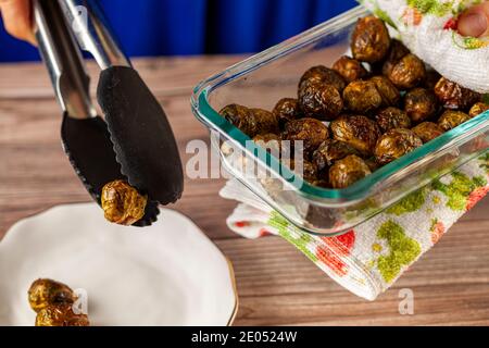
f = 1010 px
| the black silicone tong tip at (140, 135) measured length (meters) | 0.085 |
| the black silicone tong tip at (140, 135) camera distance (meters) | 0.576 |
